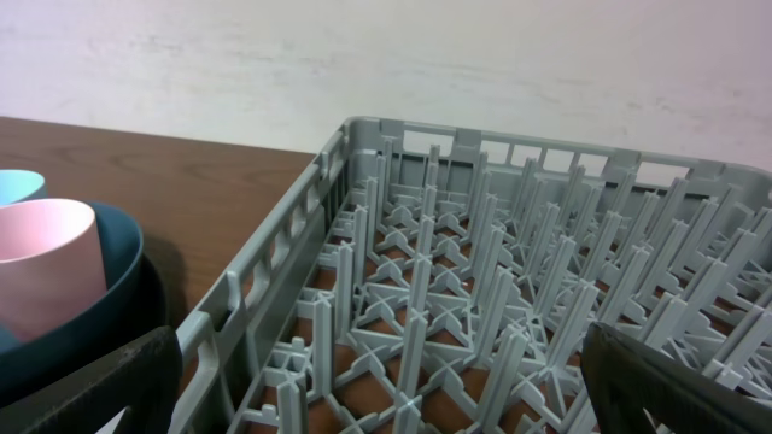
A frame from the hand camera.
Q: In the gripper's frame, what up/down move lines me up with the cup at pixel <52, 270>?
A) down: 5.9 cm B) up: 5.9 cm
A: A
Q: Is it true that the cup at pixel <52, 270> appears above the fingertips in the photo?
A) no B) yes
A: B
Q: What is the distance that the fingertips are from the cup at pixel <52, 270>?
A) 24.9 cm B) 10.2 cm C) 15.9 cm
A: A
